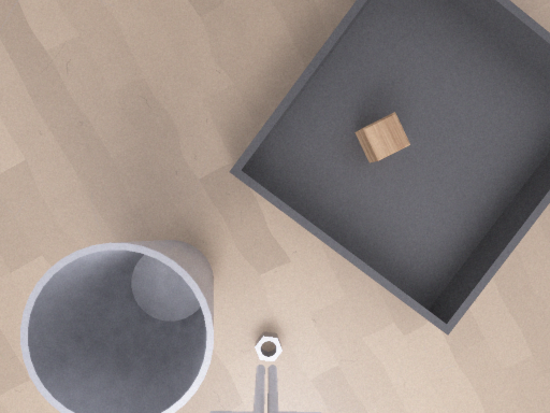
1. wrist cam: the block above or below the jaws' center line, how far
Roughly is fine. Answer in a sentence.
Aligning the fingers with the block, as seen in the wrist camera, takes a vertical move of 10 centimeters up.
2. wrist cam: the tray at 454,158 above or below the jaws' center line, how far
Roughly is fine. Answer in a sentence.
Aligning the fingers with the tray, as seen in the wrist camera, takes a vertical move of 9 centimeters up.
3. wrist cam: the spot at 286,102 above or below the jaws' center line, how far
Roughly is fine. Answer in a sentence.
Aligning the fingers with the spot at 286,102, as seen in the wrist camera, takes a vertical move of 12 centimeters up.
4. wrist cam: the spot at 203,189 above or below the jaws' center line, how far
Roughly is fine. Answer in a sentence.
Aligning the fingers with the spot at 203,189, as seen in the wrist camera, takes a vertical move of 7 centimeters up.
5. Is the cup positioned less than 7 centimeters from the arm's fingertips?
no
